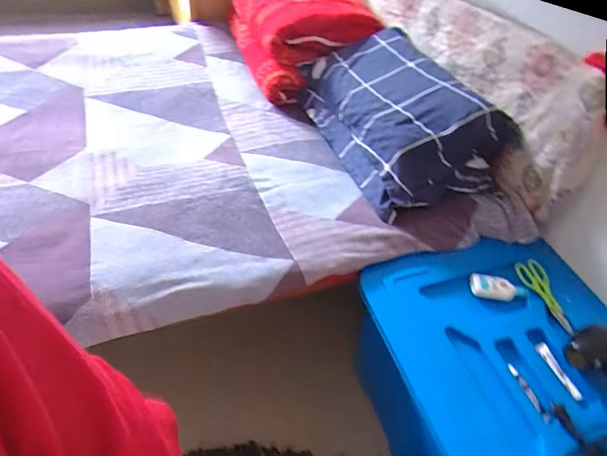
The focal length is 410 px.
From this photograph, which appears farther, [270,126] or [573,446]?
[270,126]

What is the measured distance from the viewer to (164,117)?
136.0 centimetres

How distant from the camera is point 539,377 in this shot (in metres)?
0.860

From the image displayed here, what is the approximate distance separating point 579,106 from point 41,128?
148.8 centimetres

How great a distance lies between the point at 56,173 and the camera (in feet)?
3.771

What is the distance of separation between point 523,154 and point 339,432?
0.912 metres

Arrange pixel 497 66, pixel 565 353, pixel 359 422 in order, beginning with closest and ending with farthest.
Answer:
pixel 565 353 < pixel 497 66 < pixel 359 422

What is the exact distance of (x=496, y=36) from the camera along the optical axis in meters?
1.065

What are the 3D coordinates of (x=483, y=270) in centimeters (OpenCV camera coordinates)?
(44.7, 10.5, 101.9)

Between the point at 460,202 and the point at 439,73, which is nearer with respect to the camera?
the point at 460,202

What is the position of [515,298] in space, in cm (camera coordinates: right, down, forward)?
(49.9, 16.7, 97.1)

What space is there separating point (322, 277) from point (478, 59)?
74.8 cm

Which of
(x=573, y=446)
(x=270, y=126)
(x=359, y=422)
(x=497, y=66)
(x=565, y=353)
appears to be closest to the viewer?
(x=573, y=446)

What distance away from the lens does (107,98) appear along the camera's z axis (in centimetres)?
146.5

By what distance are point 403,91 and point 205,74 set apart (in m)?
0.701

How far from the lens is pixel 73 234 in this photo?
3.339 ft

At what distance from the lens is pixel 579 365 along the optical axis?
0.853 m

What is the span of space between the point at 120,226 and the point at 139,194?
0.134 metres

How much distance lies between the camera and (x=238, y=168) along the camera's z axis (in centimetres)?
120.5

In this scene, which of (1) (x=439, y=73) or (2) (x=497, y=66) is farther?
(1) (x=439, y=73)

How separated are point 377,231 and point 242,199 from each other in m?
0.376

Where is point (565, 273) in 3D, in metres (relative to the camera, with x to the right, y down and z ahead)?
(0.634, 0.110, 0.995)

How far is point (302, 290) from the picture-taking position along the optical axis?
1.010 metres
